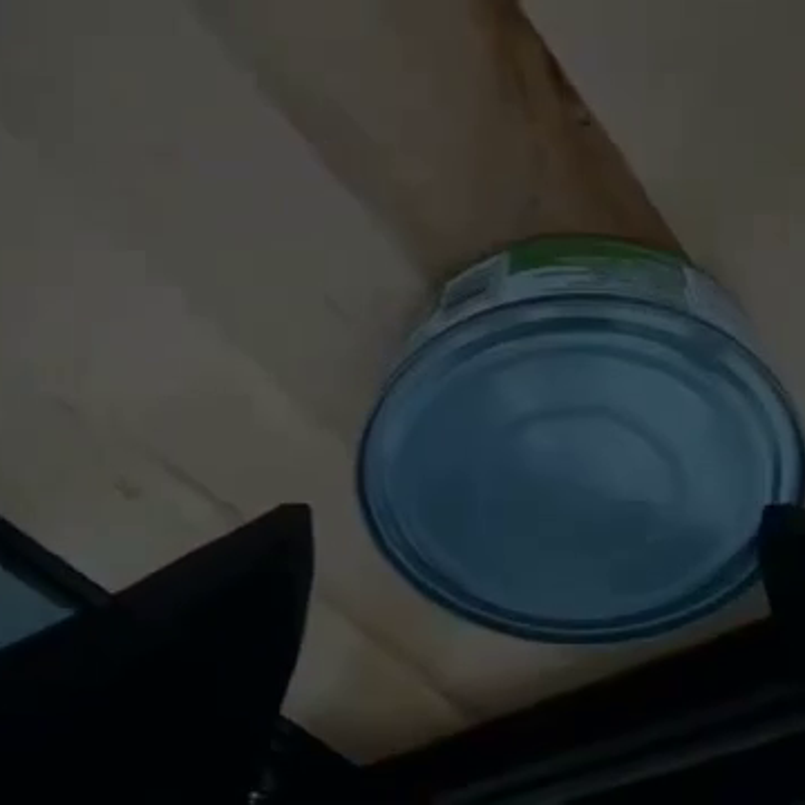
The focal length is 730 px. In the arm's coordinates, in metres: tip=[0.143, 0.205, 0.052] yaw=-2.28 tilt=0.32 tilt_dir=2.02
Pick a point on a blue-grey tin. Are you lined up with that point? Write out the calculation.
Blue-grey tin: at (584, 466)
Spot straight below the gripper: (545, 442)
Offset right in the picture ~ 0.007 m
Offset up in the picture ~ -0.005 m
Picture right, in the arm's axes = (cos(yaw), sin(yaw)) = (cos(-2.28), sin(-2.28)) = (-0.651, -0.759)
Picture up, in the arm's axes = (-sin(yaw), cos(yaw)) = (0.759, -0.651)
Move = offset right * picture right + offset up * picture up = 0.007 * (-0.651, -0.759) + (-0.005) * (0.759, -0.651) = (-0.008, -0.002) m
Goal = tip + move = (0.143, 0.205) + (-0.008, -0.002) = (0.135, 0.203) m
Distance to move = sqrt((-0.008)**2 + (-0.002)**2) = 0.008 m
Lined up (within 0.02 m)? 0.008 < 0.02, so yes
